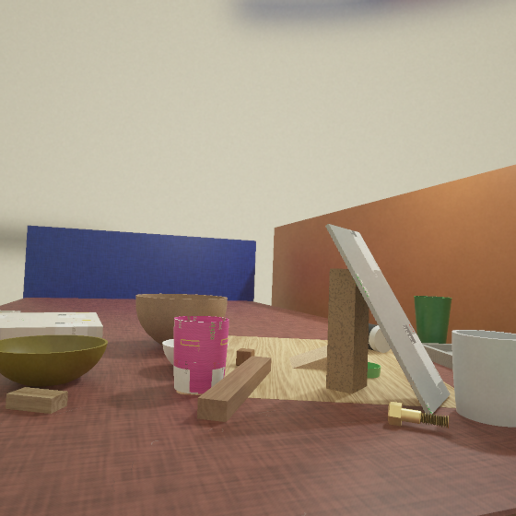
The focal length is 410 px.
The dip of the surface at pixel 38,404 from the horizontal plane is 90°.
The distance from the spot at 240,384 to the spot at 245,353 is 17 centimetres.
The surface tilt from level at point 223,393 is 0°.
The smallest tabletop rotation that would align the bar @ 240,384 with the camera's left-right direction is 77°.
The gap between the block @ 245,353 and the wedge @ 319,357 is 6 centimetres.
